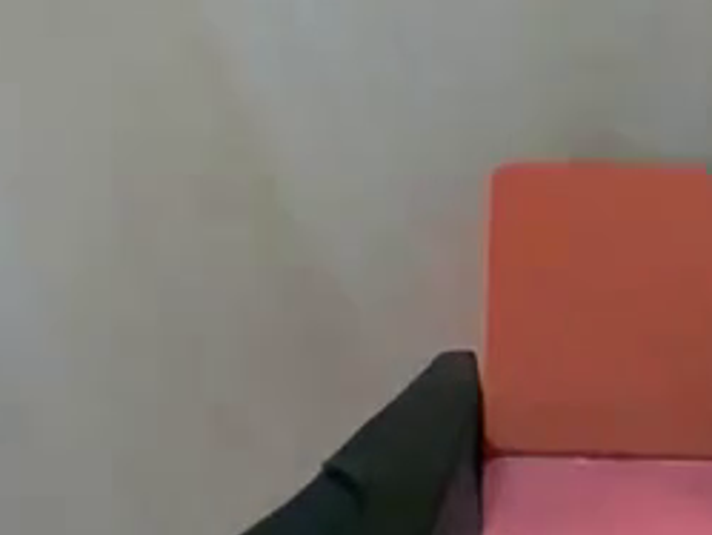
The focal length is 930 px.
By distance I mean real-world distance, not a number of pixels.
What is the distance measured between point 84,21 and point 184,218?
0.097ft

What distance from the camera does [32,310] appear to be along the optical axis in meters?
0.134

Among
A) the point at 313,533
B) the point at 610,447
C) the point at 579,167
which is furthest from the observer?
the point at 579,167

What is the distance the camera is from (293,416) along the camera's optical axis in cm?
12.9

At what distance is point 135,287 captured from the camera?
132 millimetres

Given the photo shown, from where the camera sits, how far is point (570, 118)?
121 mm

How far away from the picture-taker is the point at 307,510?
2.76 inches

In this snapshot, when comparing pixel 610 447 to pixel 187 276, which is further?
pixel 187 276

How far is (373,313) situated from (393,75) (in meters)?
0.032

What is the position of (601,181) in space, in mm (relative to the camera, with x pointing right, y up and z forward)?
(31, 11, 112)

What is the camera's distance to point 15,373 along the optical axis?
13.5 centimetres

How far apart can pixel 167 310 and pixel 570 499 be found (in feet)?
0.204

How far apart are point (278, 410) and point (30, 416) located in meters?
0.033

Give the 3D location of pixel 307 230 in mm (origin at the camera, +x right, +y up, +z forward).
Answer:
(-6, 5, 127)

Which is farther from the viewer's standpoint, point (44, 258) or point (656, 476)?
point (44, 258)

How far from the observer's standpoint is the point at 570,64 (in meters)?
0.121

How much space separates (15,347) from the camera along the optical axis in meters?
0.135

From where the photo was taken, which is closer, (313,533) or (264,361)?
(313,533)

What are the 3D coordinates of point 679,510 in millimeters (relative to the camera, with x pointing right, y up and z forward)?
(34, -25, 93)

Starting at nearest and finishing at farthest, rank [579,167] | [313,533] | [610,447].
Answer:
[313,533] → [610,447] → [579,167]

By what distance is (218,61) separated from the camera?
0.422ft

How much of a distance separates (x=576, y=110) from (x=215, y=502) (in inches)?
2.81

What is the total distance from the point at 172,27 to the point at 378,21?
28 millimetres
